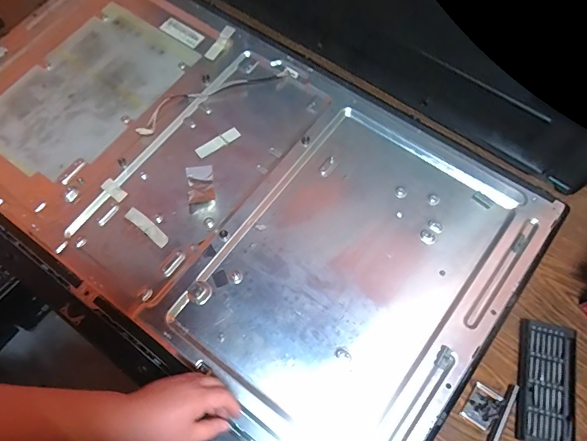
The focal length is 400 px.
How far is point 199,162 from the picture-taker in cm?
61.1

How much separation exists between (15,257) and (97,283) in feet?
0.45

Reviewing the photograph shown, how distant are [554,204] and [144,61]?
0.65 metres

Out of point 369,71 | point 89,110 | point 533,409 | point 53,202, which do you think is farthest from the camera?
point 369,71

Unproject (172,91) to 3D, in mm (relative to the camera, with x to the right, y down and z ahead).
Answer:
(-194, -199, 645)

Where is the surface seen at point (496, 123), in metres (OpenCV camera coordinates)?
(0.298, -0.139, 0.677)

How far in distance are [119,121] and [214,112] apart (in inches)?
5.84

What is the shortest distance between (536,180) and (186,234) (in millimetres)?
527

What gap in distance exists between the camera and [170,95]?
641 mm

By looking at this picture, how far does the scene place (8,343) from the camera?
110.5 cm

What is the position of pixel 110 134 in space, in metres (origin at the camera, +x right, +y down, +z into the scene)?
(-0.286, -0.131, 0.614)

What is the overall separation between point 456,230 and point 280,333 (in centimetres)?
28.8

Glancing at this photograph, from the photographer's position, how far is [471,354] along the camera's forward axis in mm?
526

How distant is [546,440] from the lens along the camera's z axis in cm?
49.6

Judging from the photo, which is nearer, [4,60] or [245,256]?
[245,256]

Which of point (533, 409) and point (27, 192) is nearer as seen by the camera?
point (533, 409)

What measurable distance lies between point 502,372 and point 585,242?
234mm

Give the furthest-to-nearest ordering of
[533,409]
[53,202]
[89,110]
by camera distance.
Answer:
[89,110] → [53,202] → [533,409]

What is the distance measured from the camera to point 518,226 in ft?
1.99

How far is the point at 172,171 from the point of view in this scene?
1.953 feet

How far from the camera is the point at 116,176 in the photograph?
1.909 feet

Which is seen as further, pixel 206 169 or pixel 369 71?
pixel 369 71

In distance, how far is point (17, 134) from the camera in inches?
23.69
